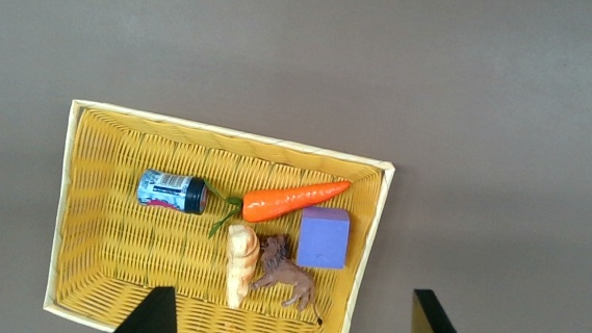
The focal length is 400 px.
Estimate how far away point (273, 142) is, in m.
0.472
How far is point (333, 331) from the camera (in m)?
0.524
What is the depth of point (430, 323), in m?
0.123
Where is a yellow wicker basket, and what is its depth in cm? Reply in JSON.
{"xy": [118, 248], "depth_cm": 55.9}
